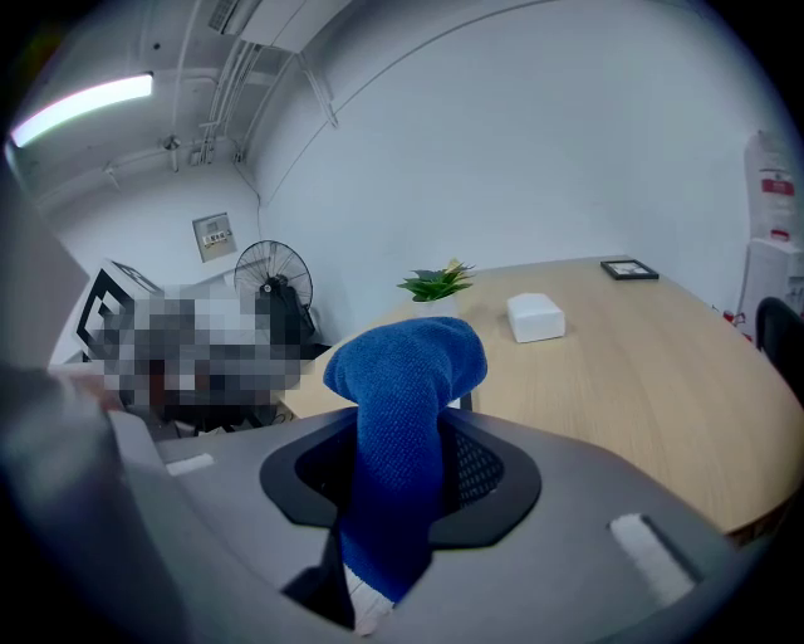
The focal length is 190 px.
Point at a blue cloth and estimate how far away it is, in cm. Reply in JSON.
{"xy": [403, 372], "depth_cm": 7.8}
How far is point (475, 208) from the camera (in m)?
0.86
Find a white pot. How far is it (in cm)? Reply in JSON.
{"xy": [445, 307], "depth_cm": 39.5}
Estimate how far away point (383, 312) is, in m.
1.57
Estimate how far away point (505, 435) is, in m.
0.07
